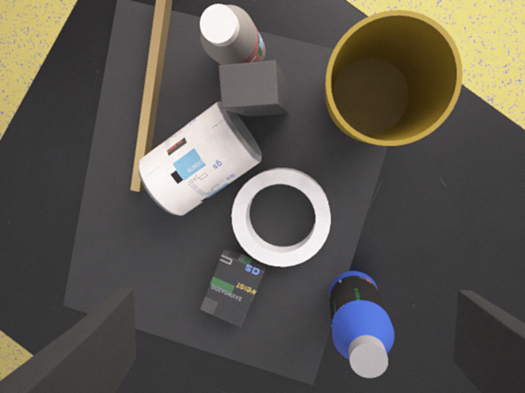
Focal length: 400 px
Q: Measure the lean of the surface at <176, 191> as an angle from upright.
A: 64°
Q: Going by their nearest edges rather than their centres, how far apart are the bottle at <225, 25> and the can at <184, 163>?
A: 3.3 cm
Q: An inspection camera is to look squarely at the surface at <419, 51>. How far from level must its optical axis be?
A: 1°
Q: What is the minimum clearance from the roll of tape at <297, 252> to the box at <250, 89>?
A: 5.9 cm
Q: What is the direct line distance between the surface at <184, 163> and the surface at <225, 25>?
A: 13.0 cm
